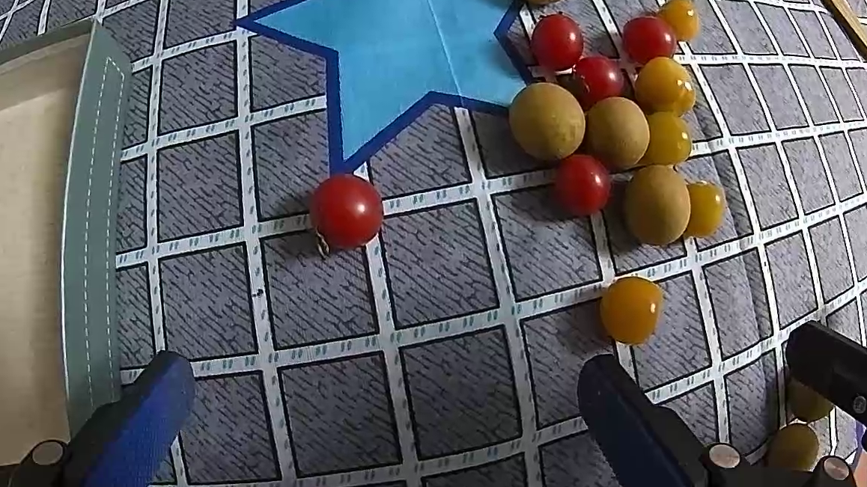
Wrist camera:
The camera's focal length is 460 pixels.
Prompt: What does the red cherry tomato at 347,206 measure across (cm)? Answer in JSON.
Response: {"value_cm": 2.1}

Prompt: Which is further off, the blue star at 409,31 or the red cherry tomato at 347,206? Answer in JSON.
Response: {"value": "blue star"}

